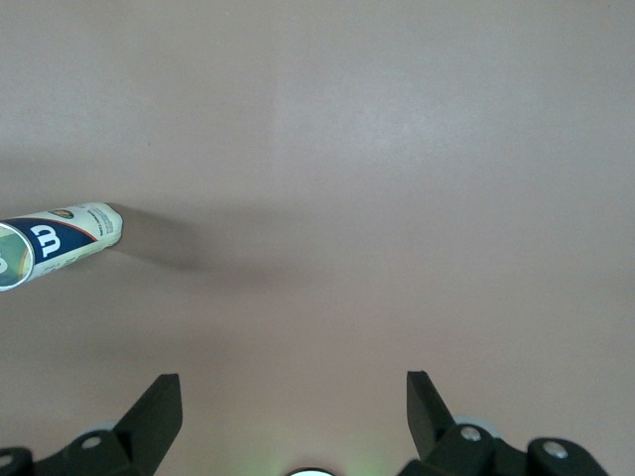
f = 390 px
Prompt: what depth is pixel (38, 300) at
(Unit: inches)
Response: 24.8

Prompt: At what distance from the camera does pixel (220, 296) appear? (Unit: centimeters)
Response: 62.9

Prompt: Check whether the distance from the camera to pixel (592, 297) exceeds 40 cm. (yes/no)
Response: yes

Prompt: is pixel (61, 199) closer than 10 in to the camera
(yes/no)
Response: no

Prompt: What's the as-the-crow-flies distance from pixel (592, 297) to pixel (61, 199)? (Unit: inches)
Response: 34.5

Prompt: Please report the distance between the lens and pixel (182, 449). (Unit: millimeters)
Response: 690

